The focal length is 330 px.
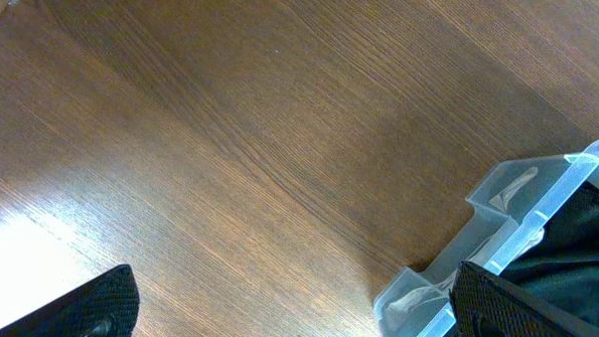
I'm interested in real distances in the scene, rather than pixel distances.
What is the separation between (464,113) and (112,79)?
1.332ft

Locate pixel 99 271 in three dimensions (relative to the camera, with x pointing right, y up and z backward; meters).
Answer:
(-0.237, -0.122, -0.383)

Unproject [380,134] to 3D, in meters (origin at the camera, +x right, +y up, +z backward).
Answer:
(0.092, 0.039, -0.374)

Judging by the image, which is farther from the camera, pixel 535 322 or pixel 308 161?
pixel 308 161

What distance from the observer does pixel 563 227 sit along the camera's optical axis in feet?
1.20

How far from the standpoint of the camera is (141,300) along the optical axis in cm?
38.5

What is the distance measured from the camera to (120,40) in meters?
0.37

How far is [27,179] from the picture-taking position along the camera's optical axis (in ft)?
1.24

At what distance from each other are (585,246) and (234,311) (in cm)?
40.8

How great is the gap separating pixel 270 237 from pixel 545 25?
15.63 inches

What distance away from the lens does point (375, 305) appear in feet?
1.26

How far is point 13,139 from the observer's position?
0.37 m

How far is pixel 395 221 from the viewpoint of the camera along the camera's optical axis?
1.246 feet

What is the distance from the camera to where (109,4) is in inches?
14.42

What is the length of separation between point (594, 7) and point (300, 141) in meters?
0.36

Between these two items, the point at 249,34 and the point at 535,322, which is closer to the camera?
the point at 535,322

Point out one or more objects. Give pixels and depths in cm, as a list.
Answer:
- black garment [579, 249]: 36.8 cm
